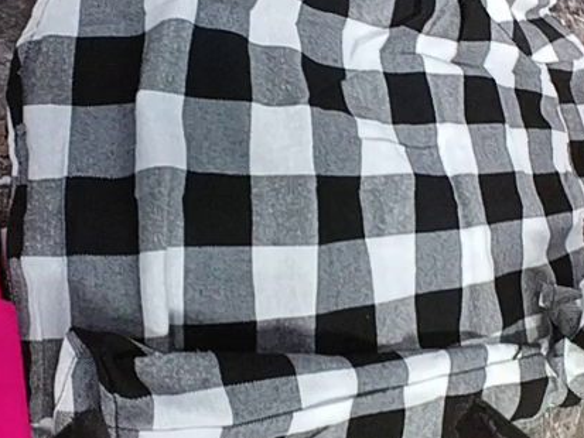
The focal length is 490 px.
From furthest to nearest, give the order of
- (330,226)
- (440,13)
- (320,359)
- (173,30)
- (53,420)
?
(440,13) > (330,226) > (320,359) > (173,30) > (53,420)

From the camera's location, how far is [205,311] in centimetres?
24.4

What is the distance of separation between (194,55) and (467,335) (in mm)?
258

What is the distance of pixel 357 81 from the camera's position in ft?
1.035

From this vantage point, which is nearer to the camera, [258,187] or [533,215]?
[258,187]

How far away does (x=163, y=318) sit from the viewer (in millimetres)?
220

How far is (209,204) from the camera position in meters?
0.250

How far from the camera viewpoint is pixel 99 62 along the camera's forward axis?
236 mm

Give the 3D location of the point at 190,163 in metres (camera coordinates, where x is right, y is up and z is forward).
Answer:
(-0.053, 0.029, 0.246)

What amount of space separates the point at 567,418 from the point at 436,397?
0.201 metres

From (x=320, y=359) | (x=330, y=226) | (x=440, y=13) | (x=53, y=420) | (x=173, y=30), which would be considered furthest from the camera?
(x=440, y=13)

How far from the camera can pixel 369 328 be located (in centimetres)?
28.7

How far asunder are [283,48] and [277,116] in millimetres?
45

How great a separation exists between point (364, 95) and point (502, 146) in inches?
5.29

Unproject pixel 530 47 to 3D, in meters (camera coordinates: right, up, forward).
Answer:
(0.234, 0.161, 0.411)

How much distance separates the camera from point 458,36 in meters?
0.355

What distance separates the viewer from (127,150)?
0.773ft

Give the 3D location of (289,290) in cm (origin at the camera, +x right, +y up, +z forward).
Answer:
(-0.1, -4.0, 26.8)

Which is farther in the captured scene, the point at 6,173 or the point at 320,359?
the point at 320,359

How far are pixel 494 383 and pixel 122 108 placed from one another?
0.298m

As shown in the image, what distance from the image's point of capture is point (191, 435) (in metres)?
0.205

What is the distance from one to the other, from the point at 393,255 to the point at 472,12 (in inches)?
8.35

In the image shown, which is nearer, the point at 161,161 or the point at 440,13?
the point at 161,161
